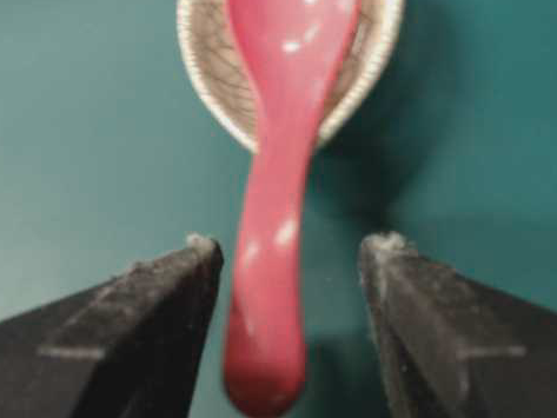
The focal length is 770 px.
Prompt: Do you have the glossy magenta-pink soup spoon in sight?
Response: yes

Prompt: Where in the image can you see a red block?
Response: I can't answer that: there isn't a red block in the photo.

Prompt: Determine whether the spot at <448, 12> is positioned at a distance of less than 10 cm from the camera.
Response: no

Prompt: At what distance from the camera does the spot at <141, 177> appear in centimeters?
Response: 22.6 cm

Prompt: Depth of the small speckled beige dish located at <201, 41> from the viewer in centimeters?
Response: 22.2 cm

